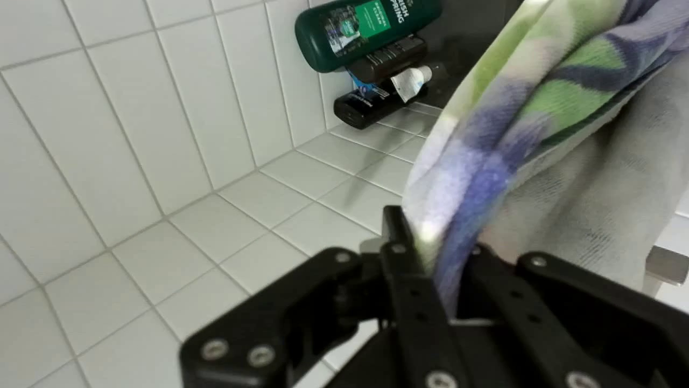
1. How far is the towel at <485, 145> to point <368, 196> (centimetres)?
40.2 centimetres
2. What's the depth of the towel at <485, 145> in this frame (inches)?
5.2 inches
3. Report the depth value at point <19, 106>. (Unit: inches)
15.0 inches
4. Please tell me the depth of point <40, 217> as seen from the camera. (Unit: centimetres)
43.0 centimetres
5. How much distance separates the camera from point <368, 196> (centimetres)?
53.4 centimetres
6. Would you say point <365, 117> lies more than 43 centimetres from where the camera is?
yes
